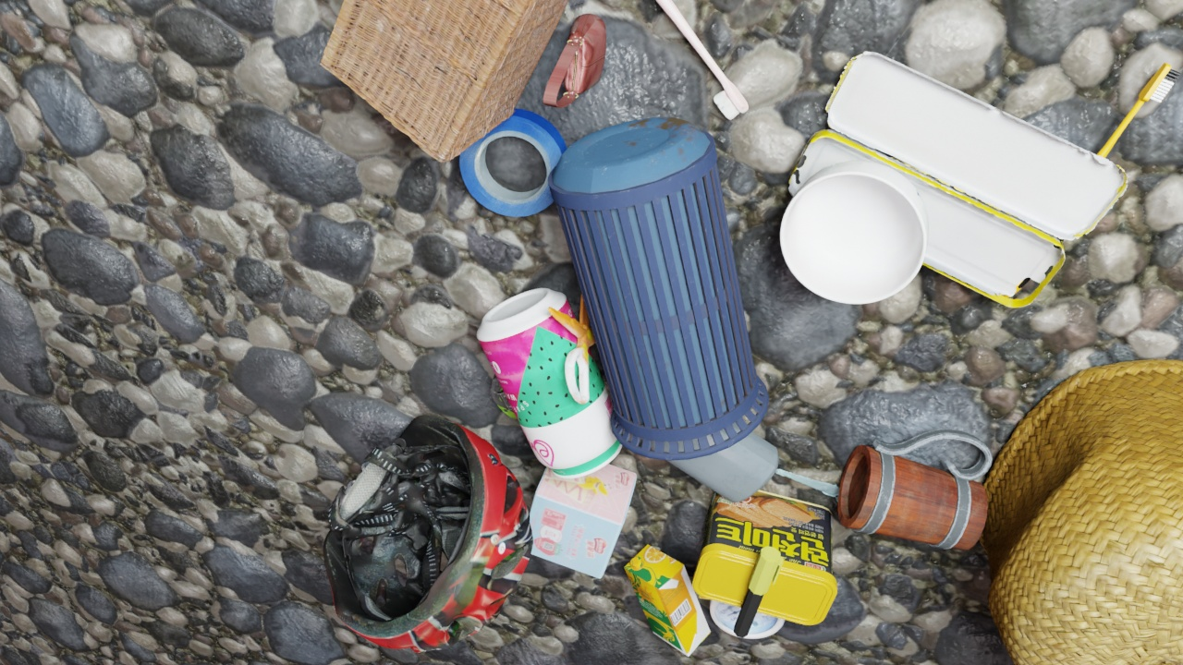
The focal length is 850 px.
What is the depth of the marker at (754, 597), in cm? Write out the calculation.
Edge pixels: (774, 547), (742, 637)
Real size parallel to the image plane ≈ 9.1 cm
Apparent size = √((774 - 742)² + (637 - 547)²) = 96 px
Distance = focal length × real size / apparent size = 850 × 9.1 / 96 = 80.6 cm
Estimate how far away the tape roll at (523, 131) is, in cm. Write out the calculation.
Edge pixels: (477, 202), (560, 135)
Real size parallel to the image plane ≈ 9.1 cm
Apparent size = √((560 - 477)² + (202 - 135)²) = 107 px
Distance = focal length × real size / apparent size = 850 × 9.1 / 107 = 72.3 cm
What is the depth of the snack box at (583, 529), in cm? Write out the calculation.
Edge pixels: (612, 464), (575, 571)
Real size parallel to the image plane ≈ 12.0 cm
Apparent size = √((612 - 575)² + (571 - 464)²) = 113 px
Distance = focal length × real size / apparent size = 850 × 12.0 / 113 = 90.3 cm
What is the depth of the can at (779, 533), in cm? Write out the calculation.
Edge pixels: (701, 550), (837, 587)
Real size parallel to the image plane ≈ 14.2 cm
Apparent size = √((837 - 701)² + (587 - 550)²) = 141 px
Distance = focal length × real size / apparent size = 850 × 14.2 / 141 = 85.6 cm
